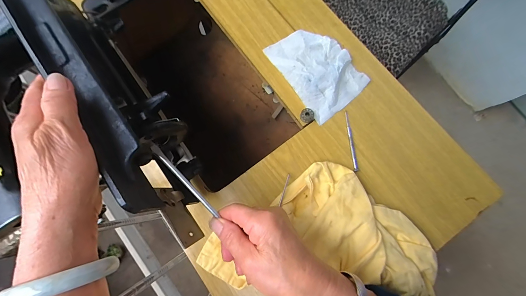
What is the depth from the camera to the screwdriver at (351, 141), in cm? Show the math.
Edge pixels: (346, 110), (356, 172)
Actual size across the view: about 9.7 cm
Size in the image = sqrt((356 - 346)^2 + (172 - 110)^2) = 63 px
Focal length: about 250 px
Depth = focal length * actual size / size in the image = 250 * 9.7 / 63 = 38.5 cm
